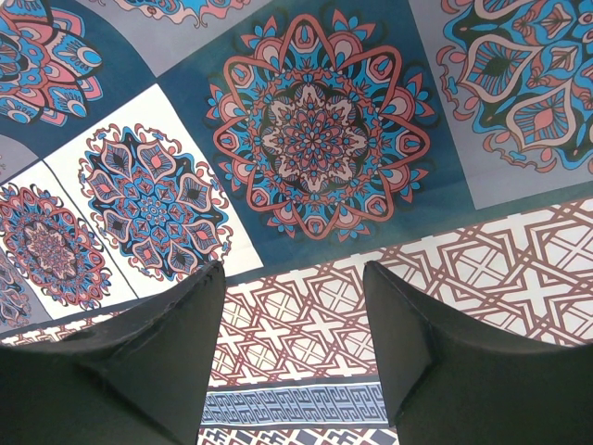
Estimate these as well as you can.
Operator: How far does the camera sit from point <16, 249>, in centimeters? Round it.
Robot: 29 centimeters
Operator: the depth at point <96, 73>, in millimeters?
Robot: 184 millimeters
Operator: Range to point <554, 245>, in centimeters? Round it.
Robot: 16 centimeters
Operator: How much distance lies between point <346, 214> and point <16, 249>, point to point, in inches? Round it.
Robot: 11 inches
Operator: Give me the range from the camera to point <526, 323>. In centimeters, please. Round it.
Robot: 18 centimeters
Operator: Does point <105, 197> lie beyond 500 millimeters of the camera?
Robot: No
